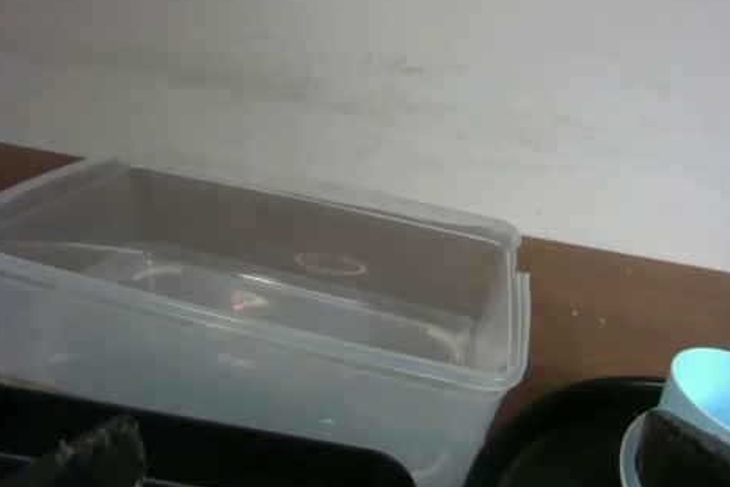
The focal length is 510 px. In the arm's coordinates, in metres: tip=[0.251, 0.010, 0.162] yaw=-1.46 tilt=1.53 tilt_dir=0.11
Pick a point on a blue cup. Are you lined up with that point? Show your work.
Blue cup: pixel (727, 391)
Going straight down, the gripper lands: below the image
Gap right in the image ≈ 0.216 m
Gap up in the image ≈ 0.160 m
Image right, in the arm's axes = (cos(yaw), sin(yaw)) = (cos(-1.46), sin(-1.46)) = (0.111, -0.994)
Image up, in the arm's axes = (-sin(yaw), cos(yaw)) = (0.994, 0.111)
Move = gap right × image right + gap up × image up = 0.216 × (0.111, -0.994) + 0.160 × (0.994, 0.111) = (0.183, -0.197) m
New position = tip + move = (0.251, 0.010) + (0.183, -0.197) = (0.434, -0.187) m
Distance to move = √(0.183² + (-0.197)²) = 0.269 m
Lined up (within 0.02 m)? 0.269 ≥ 0.02, so no
